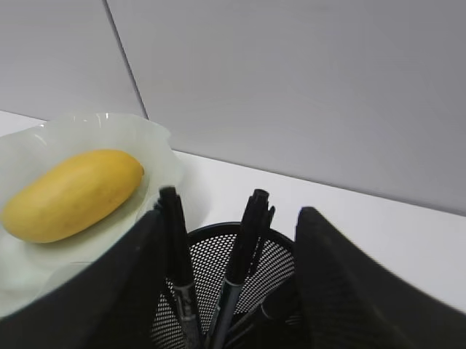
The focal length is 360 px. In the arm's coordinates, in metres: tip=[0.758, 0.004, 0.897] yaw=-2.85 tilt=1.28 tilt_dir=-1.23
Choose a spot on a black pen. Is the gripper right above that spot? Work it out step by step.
Black pen: pixel (248, 245)
Where the gripper would land: (254, 333)
Gap right in the picture ~ 0.002 m
Gap up in the picture ~ 0.022 m
Picture right, in the arm's axes = (cos(yaw), sin(yaw)) = (cos(-2.85), sin(-2.85)) = (-0.958, -0.287)
Picture up, in the arm's axes = (-sin(yaw), cos(yaw)) = (0.287, -0.958)
Move = gap right * picture right + gap up * picture up = 0.002 * (-0.958, -0.287) + 0.022 * (0.287, -0.958) = (0.004, -0.022) m
New position = tip + move = (0.758, 0.004) + (0.004, -0.022) = (0.762, -0.018) m
Length of the move = sqrt(0.004**2 + (-0.022)**2) = 0.022 m
Lined up (within 0.02 m)? 0.022 >= 0.02, so no
